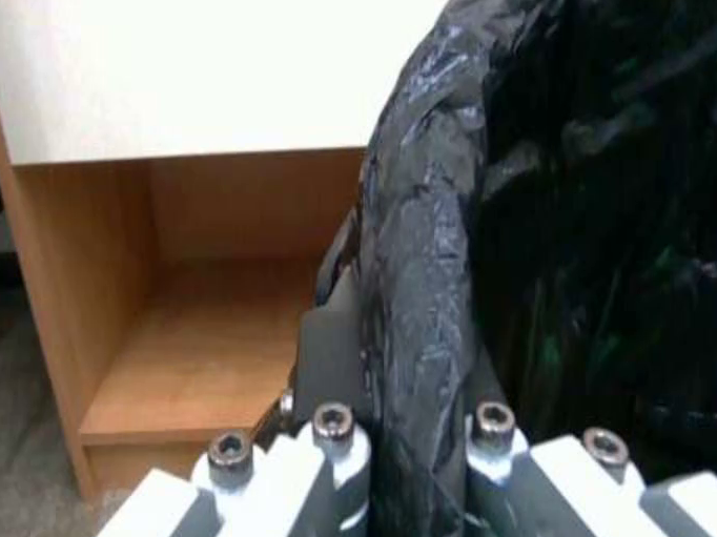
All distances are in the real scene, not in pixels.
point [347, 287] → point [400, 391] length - 4.1 cm.
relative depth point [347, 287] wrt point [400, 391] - 3.8 cm.
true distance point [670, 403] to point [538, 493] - 15.2 cm.
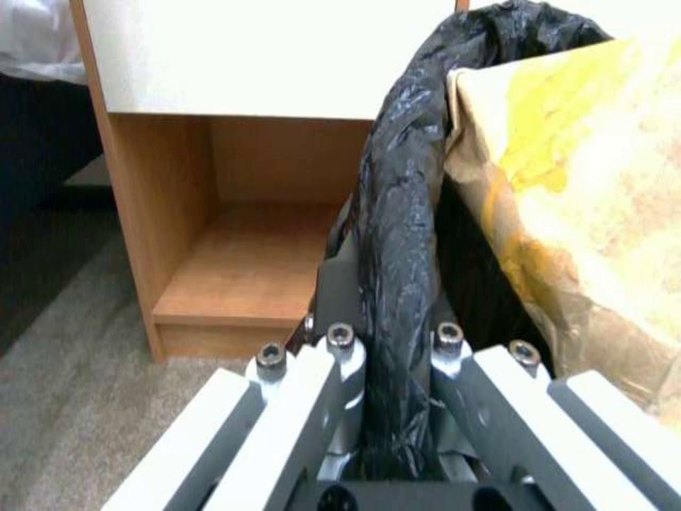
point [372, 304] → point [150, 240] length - 46.4 cm.
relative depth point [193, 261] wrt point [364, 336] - 47.7 cm.
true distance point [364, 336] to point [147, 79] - 36.2 cm.
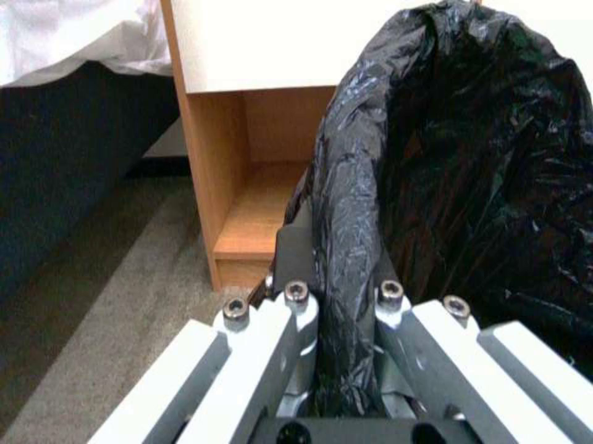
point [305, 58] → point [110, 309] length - 49.0 cm.
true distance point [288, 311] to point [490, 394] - 4.9 cm.
